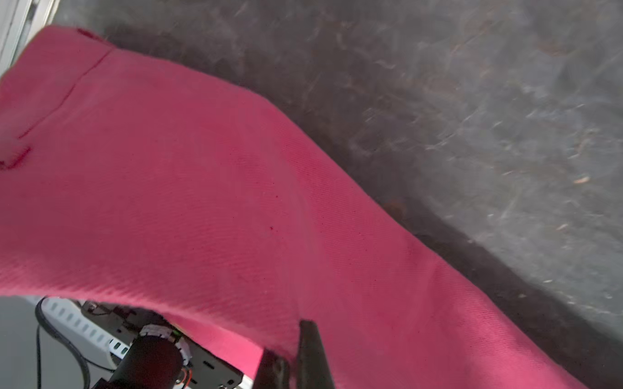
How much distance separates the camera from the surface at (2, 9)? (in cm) approx. 21.9 centimeters
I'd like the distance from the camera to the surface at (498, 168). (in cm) approx. 19.9 centimeters
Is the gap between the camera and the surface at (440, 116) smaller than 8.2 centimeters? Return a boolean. false
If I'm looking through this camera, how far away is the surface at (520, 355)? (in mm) approx. 218 millimeters
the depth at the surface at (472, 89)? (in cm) approx. 17.8 centimeters
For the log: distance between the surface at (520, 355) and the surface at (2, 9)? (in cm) approx. 44.8 centimeters
